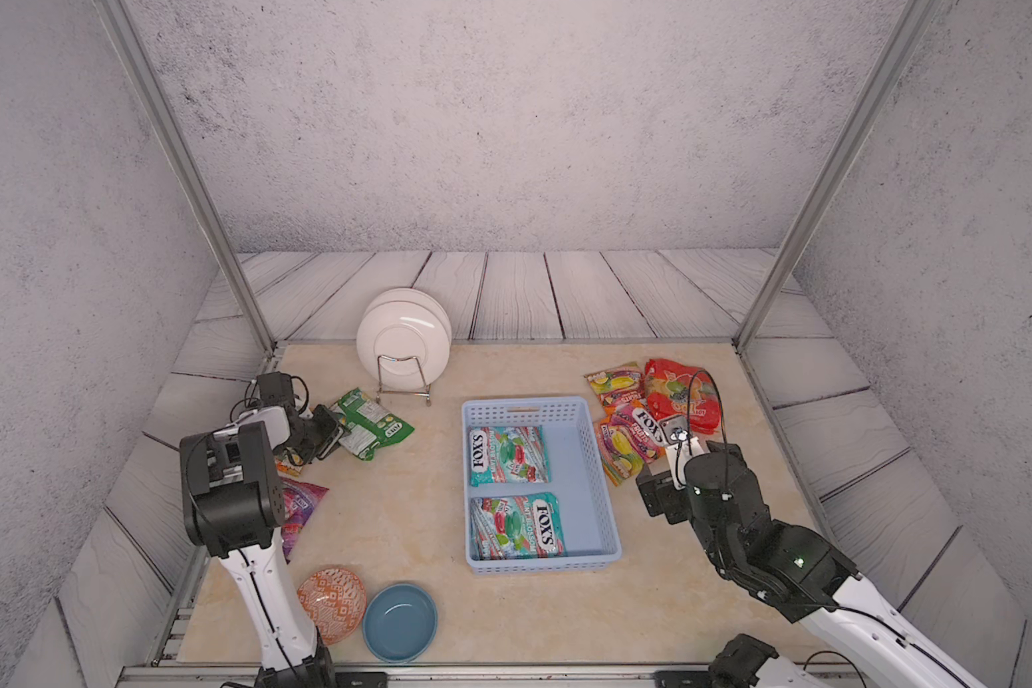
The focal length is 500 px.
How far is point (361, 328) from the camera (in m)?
1.052
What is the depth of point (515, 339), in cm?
127.0
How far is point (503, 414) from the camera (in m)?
1.035
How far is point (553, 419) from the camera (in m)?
1.058
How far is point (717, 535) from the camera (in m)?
0.546
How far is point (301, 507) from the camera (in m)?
0.930
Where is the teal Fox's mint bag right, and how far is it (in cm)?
(509, 453), 100.2 cm
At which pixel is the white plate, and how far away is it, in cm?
(403, 336), 103.2 cm
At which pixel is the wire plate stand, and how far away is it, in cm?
(427, 397), 110.3 cm
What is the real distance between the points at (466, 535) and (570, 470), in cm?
27.4
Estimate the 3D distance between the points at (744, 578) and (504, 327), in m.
0.826
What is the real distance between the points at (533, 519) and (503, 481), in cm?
9.8
